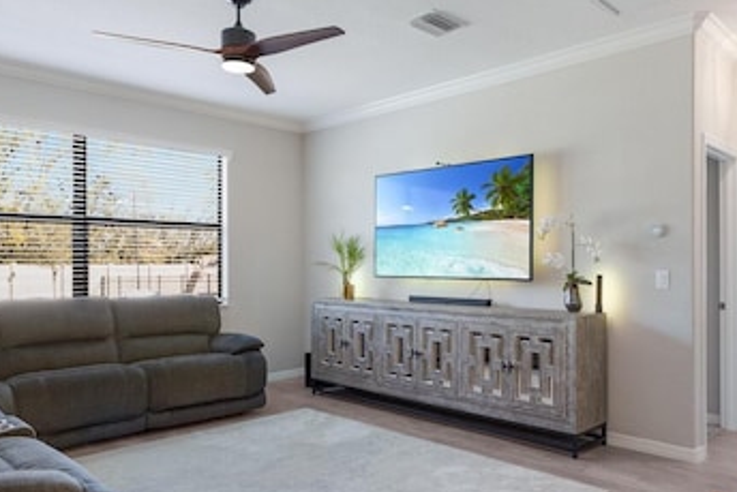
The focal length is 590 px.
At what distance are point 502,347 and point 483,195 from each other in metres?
1.31

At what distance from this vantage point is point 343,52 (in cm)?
443

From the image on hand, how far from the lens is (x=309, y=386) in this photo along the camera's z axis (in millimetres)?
5935

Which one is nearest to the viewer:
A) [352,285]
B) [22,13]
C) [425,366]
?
[22,13]

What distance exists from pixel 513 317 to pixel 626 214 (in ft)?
3.52

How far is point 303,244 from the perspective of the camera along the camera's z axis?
677cm

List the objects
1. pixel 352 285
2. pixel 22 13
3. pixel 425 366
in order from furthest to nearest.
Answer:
pixel 352 285
pixel 425 366
pixel 22 13

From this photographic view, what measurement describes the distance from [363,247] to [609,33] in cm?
301

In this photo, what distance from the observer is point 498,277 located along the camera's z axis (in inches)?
186

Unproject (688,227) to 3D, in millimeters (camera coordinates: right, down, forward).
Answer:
(2089, -111, 3752)

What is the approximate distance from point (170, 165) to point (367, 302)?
2.34m

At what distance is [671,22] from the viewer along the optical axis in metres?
3.79

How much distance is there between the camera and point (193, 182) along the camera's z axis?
600cm

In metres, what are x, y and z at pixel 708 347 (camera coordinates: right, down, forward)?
(2.71, 0.82, 4.53)

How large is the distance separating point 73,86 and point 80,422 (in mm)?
2814

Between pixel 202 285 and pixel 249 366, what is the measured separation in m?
1.38

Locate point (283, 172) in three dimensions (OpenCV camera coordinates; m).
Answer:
(-0.92, -0.80, 6.65)

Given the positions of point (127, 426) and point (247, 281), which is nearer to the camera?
point (127, 426)

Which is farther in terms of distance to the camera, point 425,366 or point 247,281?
point 247,281

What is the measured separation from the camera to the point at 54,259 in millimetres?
5130

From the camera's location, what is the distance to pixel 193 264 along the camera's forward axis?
600 centimetres

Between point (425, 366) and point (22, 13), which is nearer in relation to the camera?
point (22, 13)

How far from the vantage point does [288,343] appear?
6.58 meters
